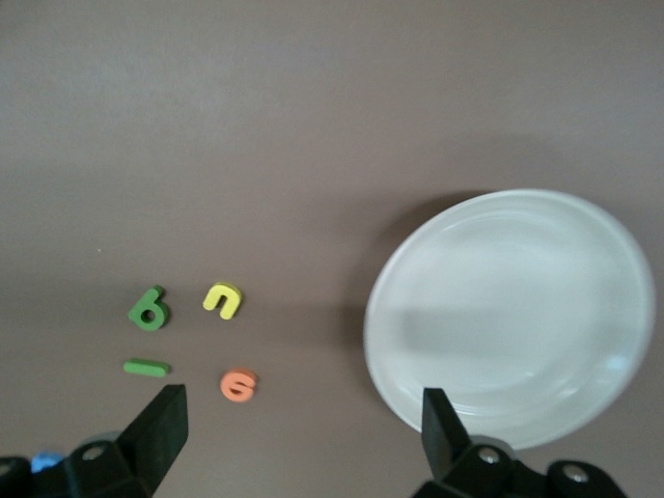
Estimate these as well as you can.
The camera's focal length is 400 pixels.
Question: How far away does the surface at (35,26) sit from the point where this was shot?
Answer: 259 mm

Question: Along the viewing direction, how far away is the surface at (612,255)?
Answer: 274 mm

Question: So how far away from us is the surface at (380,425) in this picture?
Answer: 328 mm

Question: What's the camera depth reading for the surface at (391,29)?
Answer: 258 mm

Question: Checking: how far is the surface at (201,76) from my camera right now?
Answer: 265 mm

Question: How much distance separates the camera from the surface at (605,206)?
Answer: 284 mm

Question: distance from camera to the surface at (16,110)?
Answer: 271 mm

